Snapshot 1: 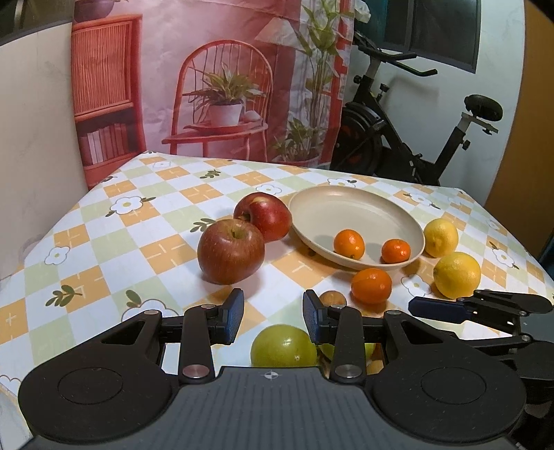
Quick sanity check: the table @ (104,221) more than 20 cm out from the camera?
yes

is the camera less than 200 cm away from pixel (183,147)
yes

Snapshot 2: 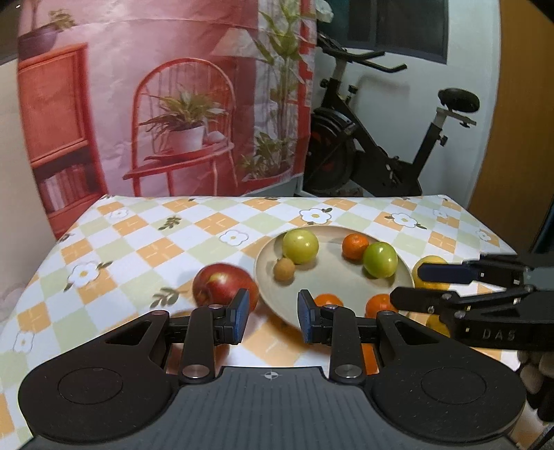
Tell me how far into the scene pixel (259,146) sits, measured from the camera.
Estimated at 111.0 cm.

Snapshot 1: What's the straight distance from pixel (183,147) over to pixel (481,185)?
roughly 155.6 cm

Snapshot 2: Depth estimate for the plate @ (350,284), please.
It's roughly 31.5 cm from the lens.

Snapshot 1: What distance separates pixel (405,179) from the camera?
It's about 123.5 cm away.

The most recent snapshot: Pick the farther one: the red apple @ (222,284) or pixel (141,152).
Farther: pixel (141,152)

